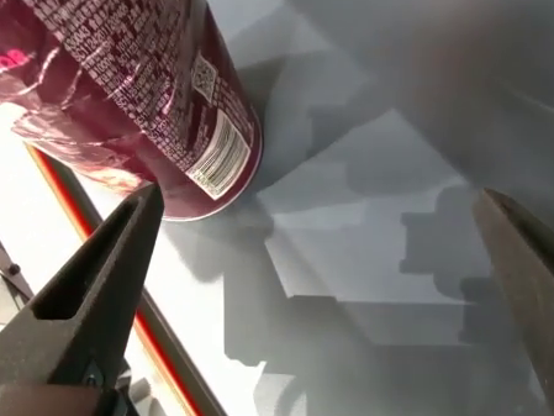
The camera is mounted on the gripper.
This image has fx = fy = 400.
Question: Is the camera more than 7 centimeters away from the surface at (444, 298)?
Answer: yes

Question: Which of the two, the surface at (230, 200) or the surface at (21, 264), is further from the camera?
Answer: the surface at (21, 264)

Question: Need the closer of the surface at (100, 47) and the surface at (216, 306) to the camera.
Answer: the surface at (100, 47)

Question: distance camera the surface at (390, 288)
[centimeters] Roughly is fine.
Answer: around 16 centimeters

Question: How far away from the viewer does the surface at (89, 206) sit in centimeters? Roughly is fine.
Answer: around 19 centimeters

